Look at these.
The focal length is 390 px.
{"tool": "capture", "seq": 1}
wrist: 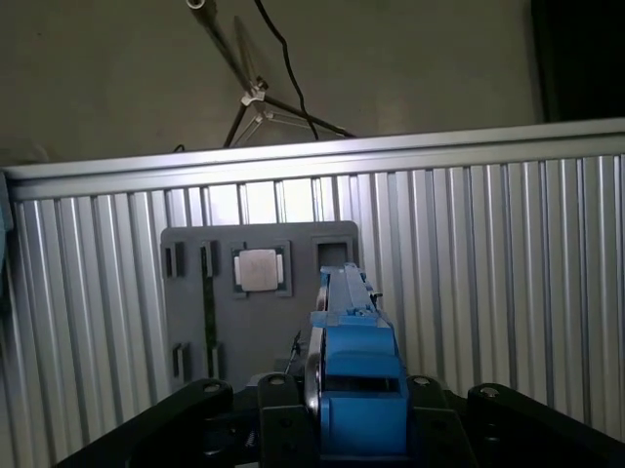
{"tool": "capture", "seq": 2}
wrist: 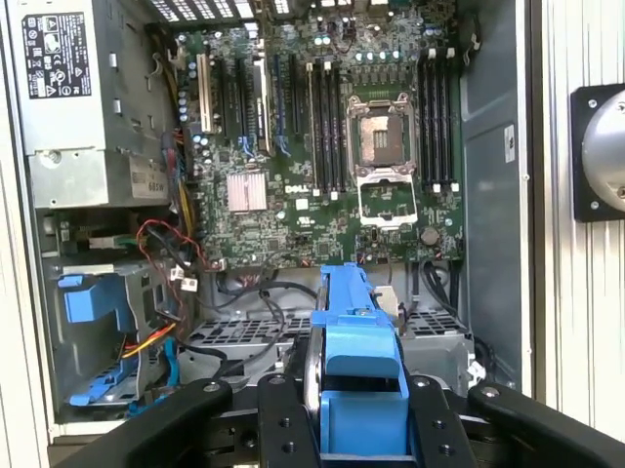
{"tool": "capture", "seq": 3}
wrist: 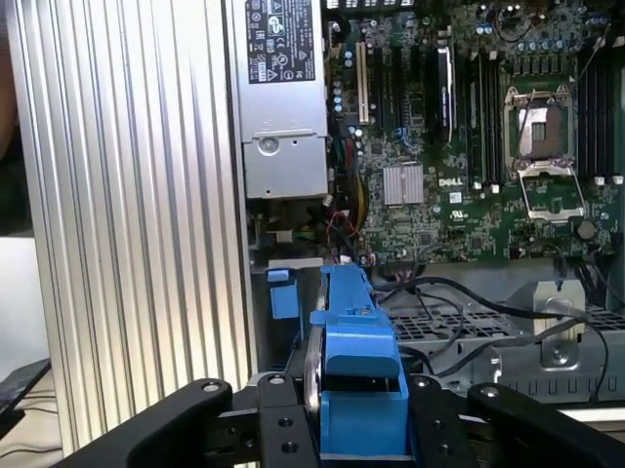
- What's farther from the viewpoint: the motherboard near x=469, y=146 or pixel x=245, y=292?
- the motherboard near x=469, y=146
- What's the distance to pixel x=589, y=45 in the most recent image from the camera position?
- 42.3 cm
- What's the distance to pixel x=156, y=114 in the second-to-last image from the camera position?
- 40.4 cm
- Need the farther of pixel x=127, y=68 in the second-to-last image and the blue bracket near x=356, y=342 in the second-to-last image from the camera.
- pixel x=127, y=68 in the second-to-last image
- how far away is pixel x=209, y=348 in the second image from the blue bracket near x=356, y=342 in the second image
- 31.4 cm
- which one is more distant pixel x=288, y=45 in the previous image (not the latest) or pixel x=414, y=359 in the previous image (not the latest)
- pixel x=288, y=45 in the previous image (not the latest)
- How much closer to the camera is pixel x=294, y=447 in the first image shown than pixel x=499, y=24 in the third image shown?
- 34.3 cm
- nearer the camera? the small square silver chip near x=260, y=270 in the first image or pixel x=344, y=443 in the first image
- pixel x=344, y=443 in the first image
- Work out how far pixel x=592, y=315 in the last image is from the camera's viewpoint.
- 42.7 cm
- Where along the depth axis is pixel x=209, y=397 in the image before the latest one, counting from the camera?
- 10.3 cm
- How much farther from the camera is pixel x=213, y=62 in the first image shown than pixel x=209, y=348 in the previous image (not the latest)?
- 79.4 cm
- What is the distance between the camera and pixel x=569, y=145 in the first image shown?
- 40.4 cm
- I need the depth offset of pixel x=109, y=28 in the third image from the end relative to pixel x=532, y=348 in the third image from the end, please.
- 77.2 cm
